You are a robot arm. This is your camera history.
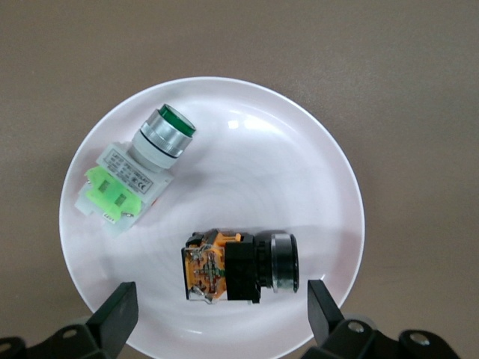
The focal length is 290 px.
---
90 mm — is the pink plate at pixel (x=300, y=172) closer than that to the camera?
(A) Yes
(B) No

(B) No

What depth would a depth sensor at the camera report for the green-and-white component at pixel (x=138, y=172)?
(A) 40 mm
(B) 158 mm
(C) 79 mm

(B) 158 mm

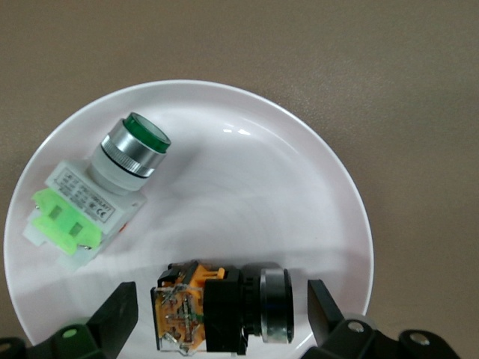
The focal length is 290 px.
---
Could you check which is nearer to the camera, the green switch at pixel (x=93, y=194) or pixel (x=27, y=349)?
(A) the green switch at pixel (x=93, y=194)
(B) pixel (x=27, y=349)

(B) pixel (x=27, y=349)

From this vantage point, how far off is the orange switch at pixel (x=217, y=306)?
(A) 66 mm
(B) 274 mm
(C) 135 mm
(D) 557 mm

(C) 135 mm

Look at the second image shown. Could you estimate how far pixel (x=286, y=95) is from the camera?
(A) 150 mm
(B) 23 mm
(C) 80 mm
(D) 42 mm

(A) 150 mm

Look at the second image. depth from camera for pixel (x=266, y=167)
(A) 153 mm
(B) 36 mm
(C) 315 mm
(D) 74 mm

(A) 153 mm

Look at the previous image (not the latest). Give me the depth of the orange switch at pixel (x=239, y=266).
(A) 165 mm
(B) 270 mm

(A) 165 mm

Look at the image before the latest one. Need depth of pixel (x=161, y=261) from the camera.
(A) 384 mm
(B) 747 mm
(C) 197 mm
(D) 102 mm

(C) 197 mm

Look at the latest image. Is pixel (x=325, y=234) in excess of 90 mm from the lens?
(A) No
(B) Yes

(B) Yes

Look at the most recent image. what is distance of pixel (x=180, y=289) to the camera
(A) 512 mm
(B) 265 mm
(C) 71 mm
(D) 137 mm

(D) 137 mm

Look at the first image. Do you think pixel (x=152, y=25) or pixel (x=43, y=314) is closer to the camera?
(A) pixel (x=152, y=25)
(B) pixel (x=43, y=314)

(A) pixel (x=152, y=25)

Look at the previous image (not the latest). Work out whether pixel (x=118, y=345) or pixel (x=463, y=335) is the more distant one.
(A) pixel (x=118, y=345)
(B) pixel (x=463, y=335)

(B) pixel (x=463, y=335)

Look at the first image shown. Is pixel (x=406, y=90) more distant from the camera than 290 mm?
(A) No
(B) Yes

(A) No

